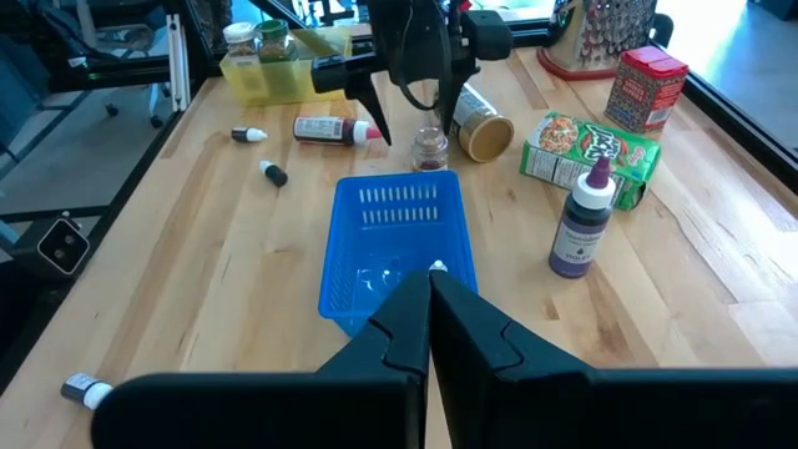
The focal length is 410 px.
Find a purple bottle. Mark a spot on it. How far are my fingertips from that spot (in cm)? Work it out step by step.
Where the fingertips would meet: pixel (435, 290), depth: about 10.9 cm
Purple bottle: pixel (582, 221), depth: about 30.7 cm
Ahead = object depth - fingertip depth = 30.7 - 10.9 = 19.8 cm
Right of the fingertips: about 13.1 cm
Down from the fingertips: about -1.9 cm
Distance = sqrt(ahead^2 + right^2 + down^2) = sqrt(19.8^2 + 13.1^2 + (-1.9)^2) = 23.8 cm
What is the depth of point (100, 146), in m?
2.216
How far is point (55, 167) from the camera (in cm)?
210.5
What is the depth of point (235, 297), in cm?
36.9
